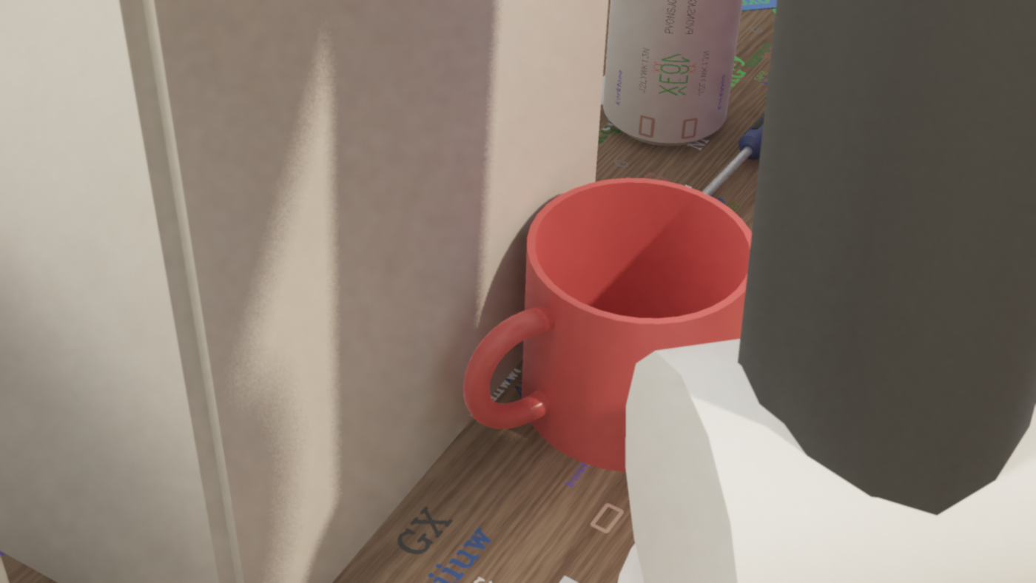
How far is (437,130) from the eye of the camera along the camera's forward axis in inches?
19.20

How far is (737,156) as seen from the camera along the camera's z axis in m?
0.73

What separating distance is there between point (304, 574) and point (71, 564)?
3.29 inches

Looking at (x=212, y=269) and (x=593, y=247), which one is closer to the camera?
(x=212, y=269)

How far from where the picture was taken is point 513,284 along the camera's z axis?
0.59 meters

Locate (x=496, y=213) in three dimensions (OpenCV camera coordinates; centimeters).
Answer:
(-0.8, -2.9, 55.4)

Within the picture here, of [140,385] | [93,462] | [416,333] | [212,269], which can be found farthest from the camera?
[416,333]

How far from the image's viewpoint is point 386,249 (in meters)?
0.48

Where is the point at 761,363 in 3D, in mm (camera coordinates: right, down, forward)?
(66, 20, 400)

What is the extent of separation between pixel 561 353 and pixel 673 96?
0.22 meters

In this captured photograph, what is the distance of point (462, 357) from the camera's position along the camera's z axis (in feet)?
1.88

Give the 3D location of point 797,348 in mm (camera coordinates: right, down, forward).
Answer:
(73, 15, 385)

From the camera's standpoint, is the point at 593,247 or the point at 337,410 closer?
the point at 337,410

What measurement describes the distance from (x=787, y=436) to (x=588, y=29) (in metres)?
0.23

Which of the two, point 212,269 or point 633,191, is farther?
point 633,191

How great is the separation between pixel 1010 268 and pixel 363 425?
0.24m

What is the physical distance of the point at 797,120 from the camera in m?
0.35

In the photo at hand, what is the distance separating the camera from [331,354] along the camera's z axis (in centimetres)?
47.7

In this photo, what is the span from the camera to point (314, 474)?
497 mm

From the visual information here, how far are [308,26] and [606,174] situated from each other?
35.2 cm

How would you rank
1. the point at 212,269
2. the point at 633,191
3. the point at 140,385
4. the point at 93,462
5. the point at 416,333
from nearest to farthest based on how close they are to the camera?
the point at 212,269
the point at 140,385
the point at 93,462
the point at 416,333
the point at 633,191

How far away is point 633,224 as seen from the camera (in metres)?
0.61

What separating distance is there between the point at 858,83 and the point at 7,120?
217 mm
